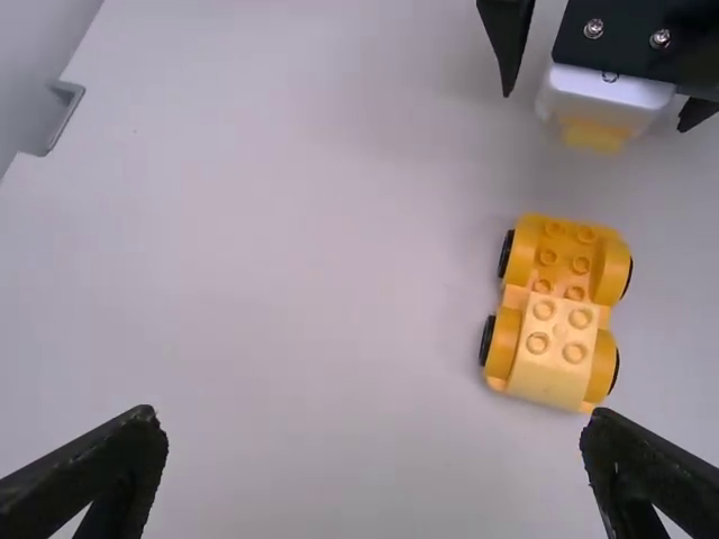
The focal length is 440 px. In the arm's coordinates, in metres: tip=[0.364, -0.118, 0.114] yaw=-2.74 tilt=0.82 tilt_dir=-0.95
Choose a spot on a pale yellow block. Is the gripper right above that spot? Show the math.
Pale yellow block: at (551, 373)
Where the gripper would land: (436, 430)
Offset right in the image: about 0.056 m
Offset up in the image: about 0.024 m
Image right, in the arm's axes = (cos(yaw), sin(yaw)) = (cos(-2.74), sin(-2.74)) = (-0.920, -0.391)
Image up, in the arm's axes = (-sin(yaw), cos(yaw)) = (0.391, -0.920)
Move = offset right * image right + offset up * image up = 0.056 * (-0.920, -0.391) + 0.024 * (0.391, -0.920) = (-0.042, -0.044) m
New position = tip + move = (0.364, -0.118) + (-0.042, -0.044) = (0.322, -0.162) m
Distance to move = sqrt((-0.042)^2 + (-0.044)^2) = 0.061 m
Lined up (within 0.02 m)? 0.061 >= 0.02, so no
